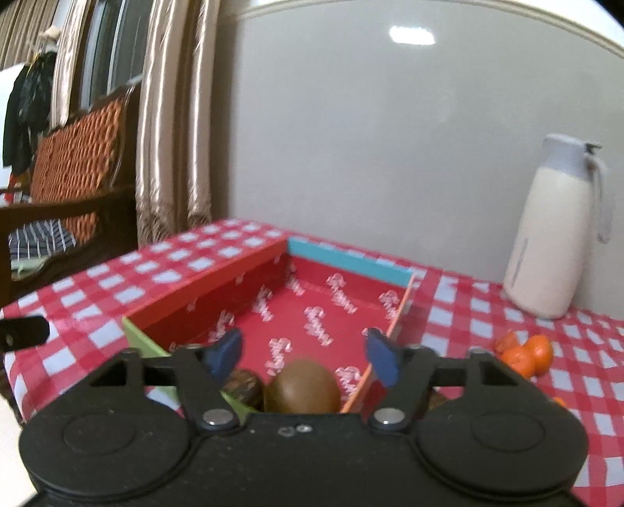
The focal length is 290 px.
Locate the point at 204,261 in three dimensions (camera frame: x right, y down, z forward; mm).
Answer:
(-148, -4, 417)

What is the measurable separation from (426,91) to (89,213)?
793 mm

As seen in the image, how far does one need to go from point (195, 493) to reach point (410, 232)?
0.534 m

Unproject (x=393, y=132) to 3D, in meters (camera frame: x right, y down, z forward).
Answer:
(0.160, -0.239, 0.470)

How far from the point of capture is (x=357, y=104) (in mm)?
483

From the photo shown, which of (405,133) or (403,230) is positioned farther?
(403,230)

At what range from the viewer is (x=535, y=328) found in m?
0.293

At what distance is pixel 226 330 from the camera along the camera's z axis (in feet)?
0.895

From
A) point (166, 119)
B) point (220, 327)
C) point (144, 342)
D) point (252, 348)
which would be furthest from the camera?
point (166, 119)

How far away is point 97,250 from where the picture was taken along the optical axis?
67.3cm

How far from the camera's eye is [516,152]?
0.369 m

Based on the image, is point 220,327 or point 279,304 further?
point 279,304

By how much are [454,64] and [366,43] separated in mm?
173

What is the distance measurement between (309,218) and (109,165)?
601 millimetres

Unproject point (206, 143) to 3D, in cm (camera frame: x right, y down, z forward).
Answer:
(-23.0, -28.3, 61.2)

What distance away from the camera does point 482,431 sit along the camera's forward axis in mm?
45

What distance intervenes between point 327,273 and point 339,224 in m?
0.249

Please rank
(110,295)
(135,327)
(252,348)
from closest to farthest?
(135,327), (252,348), (110,295)

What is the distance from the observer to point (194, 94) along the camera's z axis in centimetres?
55.5

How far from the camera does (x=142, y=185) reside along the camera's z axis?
60.8cm

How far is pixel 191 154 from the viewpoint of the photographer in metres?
0.612

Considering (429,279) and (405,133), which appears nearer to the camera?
(429,279)

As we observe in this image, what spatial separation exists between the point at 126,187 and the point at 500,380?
2.747 ft
